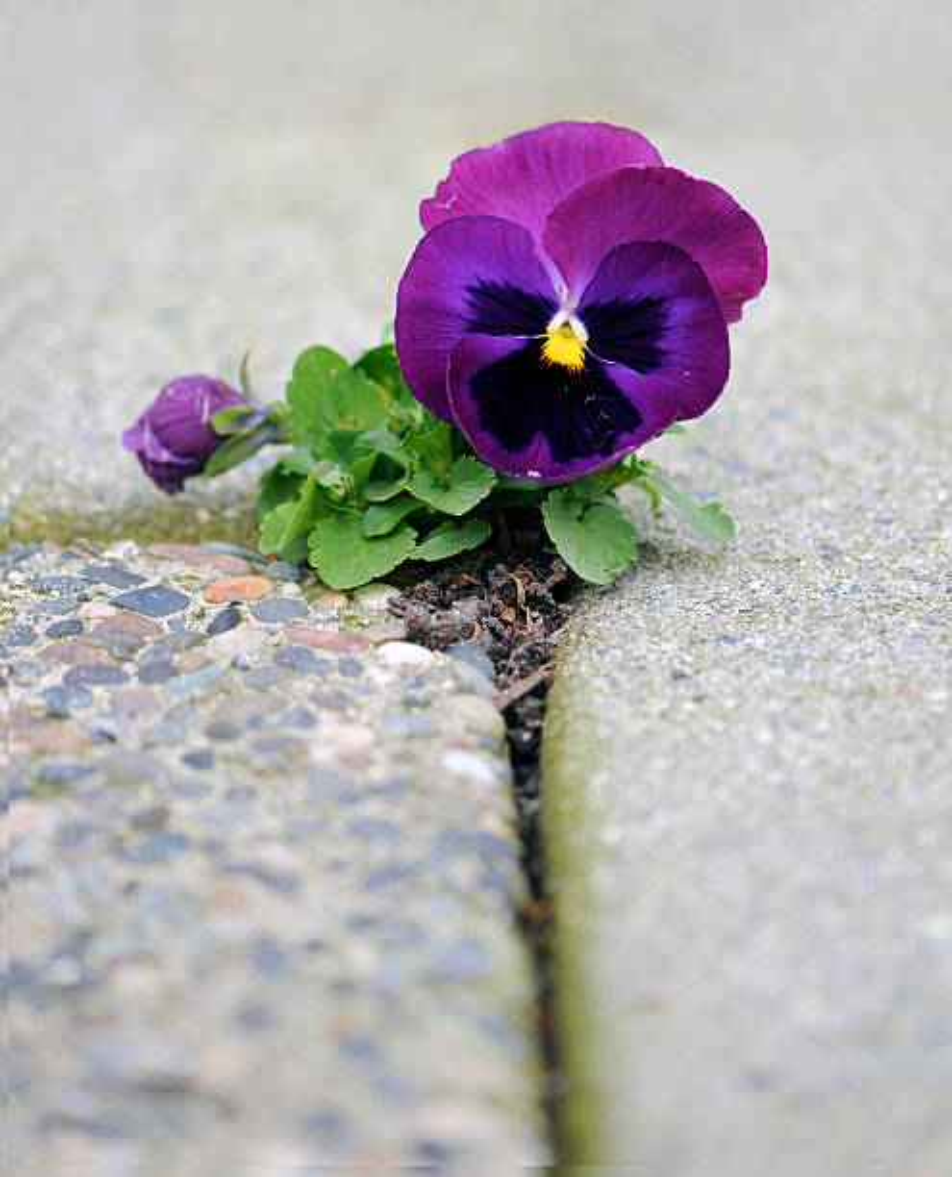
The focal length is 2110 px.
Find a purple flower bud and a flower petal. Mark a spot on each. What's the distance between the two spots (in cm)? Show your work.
Purple flower bud: pixel (179, 429), depth ≈ 36.5 cm
Flower petal: pixel (533, 172), depth ≈ 32.8 cm
Offset in the image plane ≈ 7.1 cm
Depth offset = 36.5 - 32.8 = 3.7 cm
Distance = sqrt(offset in the image plane^2 + depth offset^2) = sqrt(7.1^2 + 3.7^2) = 8.0 cm
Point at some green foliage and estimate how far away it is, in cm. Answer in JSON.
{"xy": [414, 481], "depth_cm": 34.3}
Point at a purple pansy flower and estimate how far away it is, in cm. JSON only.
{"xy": [574, 297], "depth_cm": 33.2}
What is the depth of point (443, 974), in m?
0.267
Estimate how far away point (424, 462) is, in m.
0.345
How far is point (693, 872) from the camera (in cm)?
27.7
